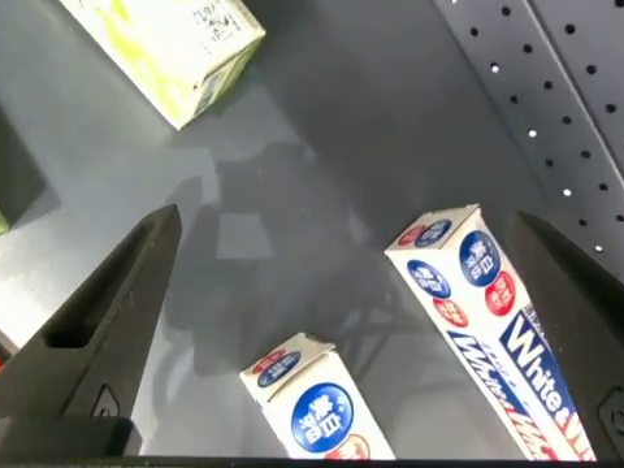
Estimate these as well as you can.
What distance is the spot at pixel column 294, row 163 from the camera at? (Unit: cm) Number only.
22.2

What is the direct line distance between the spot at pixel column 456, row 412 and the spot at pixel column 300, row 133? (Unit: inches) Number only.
7.4

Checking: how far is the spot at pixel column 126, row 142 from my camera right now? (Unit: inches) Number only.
7.5

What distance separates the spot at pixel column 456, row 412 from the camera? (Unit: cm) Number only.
25.5

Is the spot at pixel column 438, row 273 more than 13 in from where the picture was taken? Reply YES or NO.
NO.

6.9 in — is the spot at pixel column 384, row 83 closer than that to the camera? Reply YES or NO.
NO.

